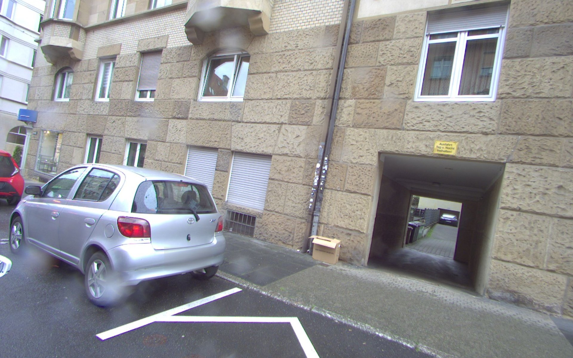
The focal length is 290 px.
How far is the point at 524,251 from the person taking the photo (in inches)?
191

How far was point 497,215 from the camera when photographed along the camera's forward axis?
5.47 meters

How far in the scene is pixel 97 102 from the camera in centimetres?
1245

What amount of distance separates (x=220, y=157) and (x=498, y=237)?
6708 mm

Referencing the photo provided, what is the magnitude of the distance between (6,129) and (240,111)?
99.0 feet

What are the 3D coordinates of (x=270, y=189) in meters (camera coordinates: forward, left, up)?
(7.49, 0.45, -0.07)

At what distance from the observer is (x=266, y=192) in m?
7.66

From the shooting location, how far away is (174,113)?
9660 millimetres

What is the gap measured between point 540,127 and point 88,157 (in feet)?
48.7

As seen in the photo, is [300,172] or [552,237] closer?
[552,237]

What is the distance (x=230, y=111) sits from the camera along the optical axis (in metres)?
8.39

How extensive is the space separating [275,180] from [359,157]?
2.20m

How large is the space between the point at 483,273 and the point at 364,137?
372 cm

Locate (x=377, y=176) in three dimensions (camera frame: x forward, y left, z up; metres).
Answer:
(6.34, -1.92, 0.21)

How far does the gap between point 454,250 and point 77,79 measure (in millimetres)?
20456

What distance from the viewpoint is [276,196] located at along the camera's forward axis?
737 centimetres

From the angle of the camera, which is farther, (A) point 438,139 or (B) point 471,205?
(B) point 471,205

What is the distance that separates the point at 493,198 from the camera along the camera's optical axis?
650cm

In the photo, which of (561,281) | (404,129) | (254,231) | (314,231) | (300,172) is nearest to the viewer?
(561,281)

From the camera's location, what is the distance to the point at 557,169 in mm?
4725

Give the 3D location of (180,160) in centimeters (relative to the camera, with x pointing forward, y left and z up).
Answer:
(928, 338, 82)

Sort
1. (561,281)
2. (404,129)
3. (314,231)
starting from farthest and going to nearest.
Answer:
(314,231)
(404,129)
(561,281)
